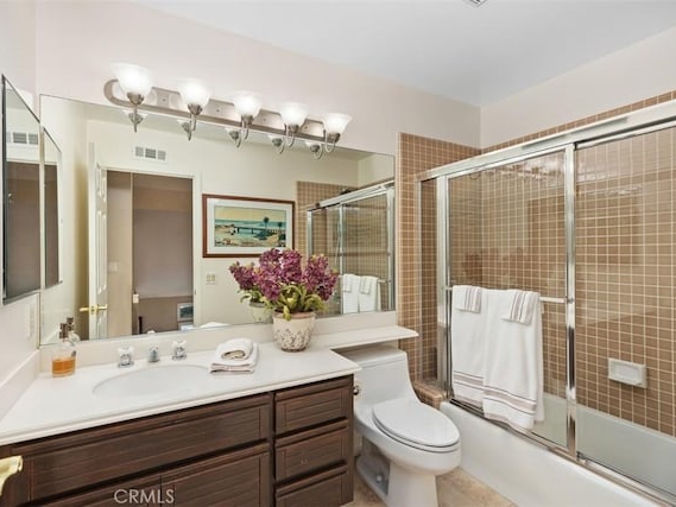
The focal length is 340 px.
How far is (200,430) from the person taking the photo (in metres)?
1.19

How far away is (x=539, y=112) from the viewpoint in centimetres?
242

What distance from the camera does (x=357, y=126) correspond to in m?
2.23

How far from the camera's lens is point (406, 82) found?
2387mm

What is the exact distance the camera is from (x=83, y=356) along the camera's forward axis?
4.80ft

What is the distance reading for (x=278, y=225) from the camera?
6.43ft

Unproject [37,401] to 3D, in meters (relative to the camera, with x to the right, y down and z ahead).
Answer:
(-1.02, 0.50, 1.11)

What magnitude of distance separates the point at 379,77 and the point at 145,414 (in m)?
2.31

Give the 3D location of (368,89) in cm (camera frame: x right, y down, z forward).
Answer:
(21, -111, 227)

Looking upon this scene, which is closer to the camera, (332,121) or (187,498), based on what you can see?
(187,498)

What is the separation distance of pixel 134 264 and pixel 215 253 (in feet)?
1.26

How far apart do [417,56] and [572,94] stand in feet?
3.49

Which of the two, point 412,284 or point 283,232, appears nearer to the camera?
point 283,232

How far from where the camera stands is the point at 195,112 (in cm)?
164

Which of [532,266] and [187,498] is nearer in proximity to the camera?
[187,498]

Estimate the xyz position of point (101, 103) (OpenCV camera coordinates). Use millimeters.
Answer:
(-1100, -696, 1528)

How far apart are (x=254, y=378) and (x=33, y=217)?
1000mm

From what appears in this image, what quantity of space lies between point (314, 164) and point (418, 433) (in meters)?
1.59

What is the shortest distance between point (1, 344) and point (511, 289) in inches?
92.7

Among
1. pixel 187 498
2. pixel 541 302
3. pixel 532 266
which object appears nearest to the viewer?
pixel 187 498

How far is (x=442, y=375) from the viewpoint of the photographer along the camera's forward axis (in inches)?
91.1

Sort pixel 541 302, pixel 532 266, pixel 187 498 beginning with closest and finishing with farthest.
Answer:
pixel 187 498 → pixel 541 302 → pixel 532 266

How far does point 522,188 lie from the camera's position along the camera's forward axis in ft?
7.76
